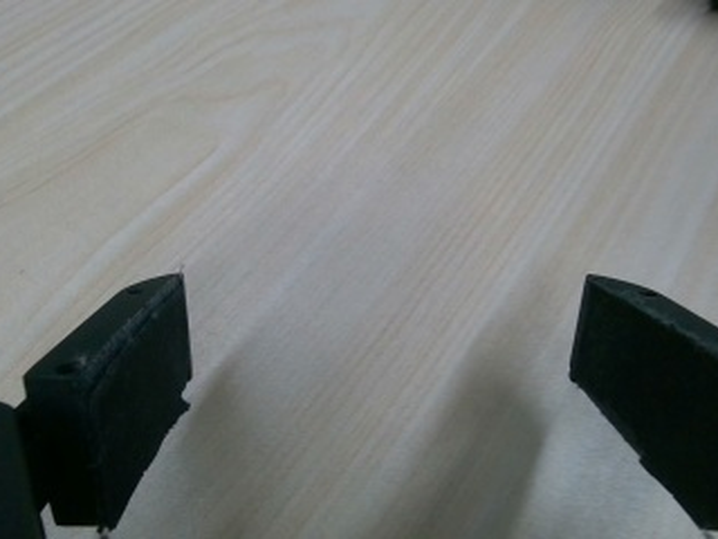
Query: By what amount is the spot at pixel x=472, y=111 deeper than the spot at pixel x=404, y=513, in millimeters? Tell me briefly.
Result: Roughly 54 millimetres.
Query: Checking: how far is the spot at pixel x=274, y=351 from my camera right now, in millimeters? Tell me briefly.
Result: Maybe 115 millimetres.
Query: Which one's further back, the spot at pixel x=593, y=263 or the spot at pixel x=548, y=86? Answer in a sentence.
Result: The more distant is the spot at pixel x=548, y=86.
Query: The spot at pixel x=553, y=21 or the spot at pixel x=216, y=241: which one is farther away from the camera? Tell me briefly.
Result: the spot at pixel x=553, y=21
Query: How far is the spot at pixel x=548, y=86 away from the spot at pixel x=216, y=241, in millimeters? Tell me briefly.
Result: Around 117 millimetres, point to point.
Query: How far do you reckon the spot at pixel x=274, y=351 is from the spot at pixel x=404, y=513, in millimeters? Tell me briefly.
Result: Around 45 millimetres.
